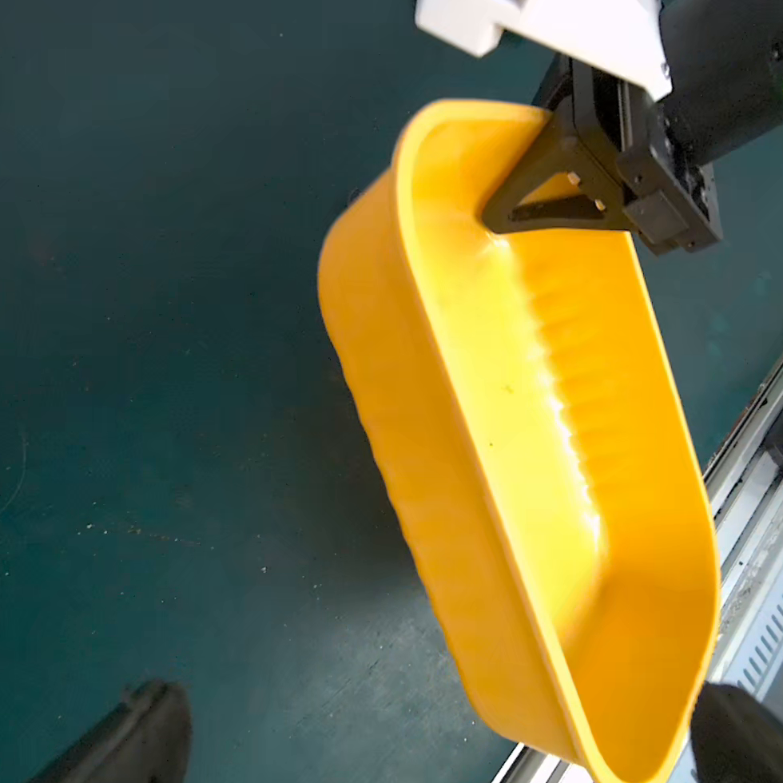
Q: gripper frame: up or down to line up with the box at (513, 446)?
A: down
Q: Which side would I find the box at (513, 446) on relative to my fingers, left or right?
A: right
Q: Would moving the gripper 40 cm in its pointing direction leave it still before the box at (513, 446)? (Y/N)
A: N
